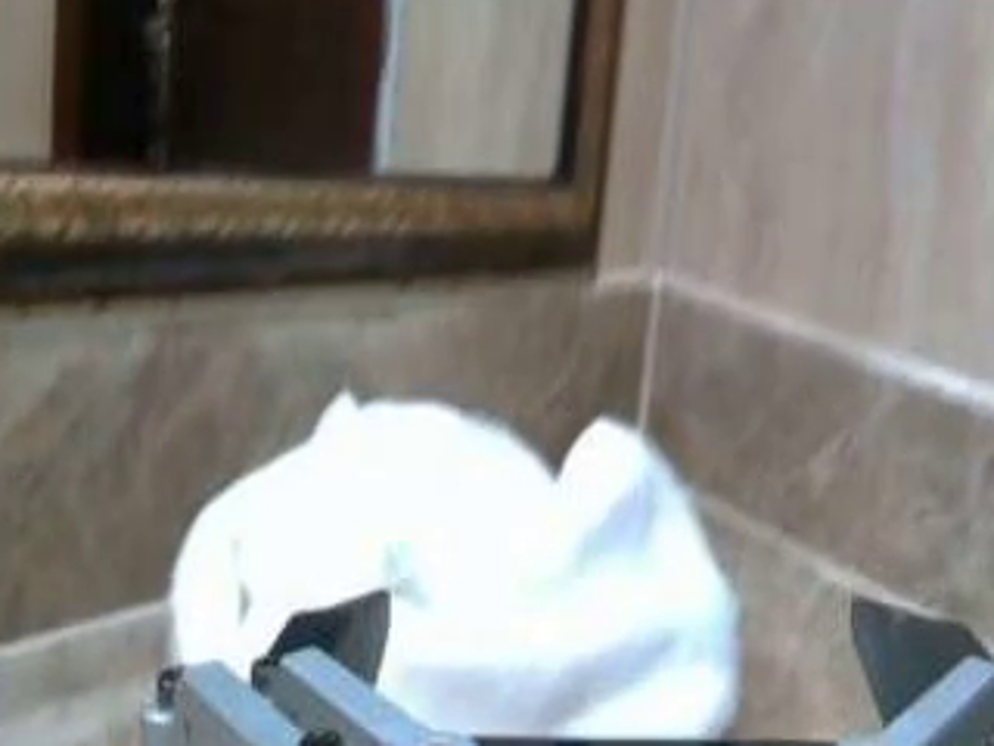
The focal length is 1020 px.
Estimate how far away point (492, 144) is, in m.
0.906
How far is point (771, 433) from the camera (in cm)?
72.6
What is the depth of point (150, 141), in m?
1.248
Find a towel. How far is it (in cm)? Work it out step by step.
Location: (470, 557)
Edge pixels: (185, 542), (736, 593)
Span in pixels = √((736 − 185)² + (593 − 542)²) = 553 px
Physical span ≈ 28.2 cm
Depth = focal length × physical span ÷ span in pixels = 1020 × 28.2 ÷ 553 = 52.0 cm
